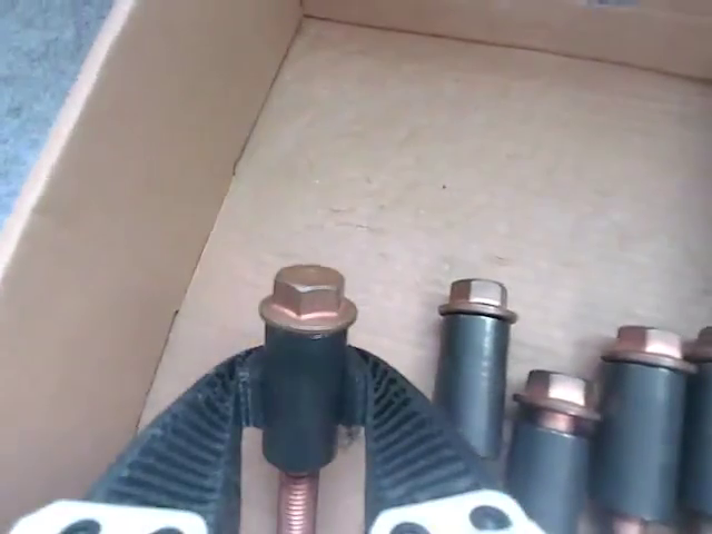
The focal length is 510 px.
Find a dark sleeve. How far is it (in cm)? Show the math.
Location: (302, 413)
Edges: (260, 398), (343, 403)
Span in pixels = sqrt((343 - 260)^2 + (403 - 398)^2) = 83 px
Actual span: about 1.9 cm
Depth = focal length * actual span / span in pixels = 510 * 1.9 / 83 = 11.7 cm
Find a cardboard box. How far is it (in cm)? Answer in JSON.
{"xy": [135, 223], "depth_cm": 13.9}
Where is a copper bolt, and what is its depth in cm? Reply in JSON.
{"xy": [308, 298], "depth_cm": 10.5}
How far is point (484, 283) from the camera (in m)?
0.14
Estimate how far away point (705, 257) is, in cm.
14.8
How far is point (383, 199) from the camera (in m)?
0.17
